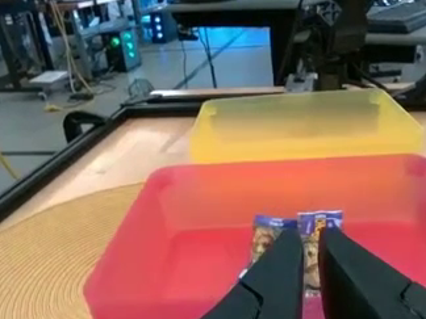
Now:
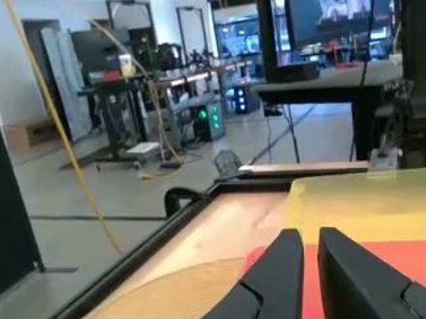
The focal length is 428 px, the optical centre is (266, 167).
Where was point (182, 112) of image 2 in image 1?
[92, 38]
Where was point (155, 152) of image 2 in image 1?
[64, 82]
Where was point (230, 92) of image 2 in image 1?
[146, 18]
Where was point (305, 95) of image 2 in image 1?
[222, 17]
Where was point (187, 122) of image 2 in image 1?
[98, 50]
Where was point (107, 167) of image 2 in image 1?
[7, 98]
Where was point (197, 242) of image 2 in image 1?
[99, 168]
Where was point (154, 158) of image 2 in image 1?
[62, 88]
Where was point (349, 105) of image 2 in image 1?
[267, 32]
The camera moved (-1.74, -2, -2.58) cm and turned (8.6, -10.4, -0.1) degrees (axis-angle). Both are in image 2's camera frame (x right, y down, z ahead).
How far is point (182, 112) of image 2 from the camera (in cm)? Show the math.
Same point in image 1: (92, 38)
Lens distortion: small
Without the rotation = (92, 38) rotated by (-8.6, 10.4, 0.1) degrees = (181, 110)
Disparity in y = 110 - 112 = -2 px, too small to triangulate
Depth by eye ≈ 512.1 cm
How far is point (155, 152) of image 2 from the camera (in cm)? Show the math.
Same point in image 1: (64, 82)
Lens distortion: small
Without the rotation = (64, 82) rotated by (-8.6, 10.4, 0.1) degrees = (155, 150)
Disparity in y = 150 - 152 = -2 px, too small to triangulate
Depth by eye ≈ 495.5 cm
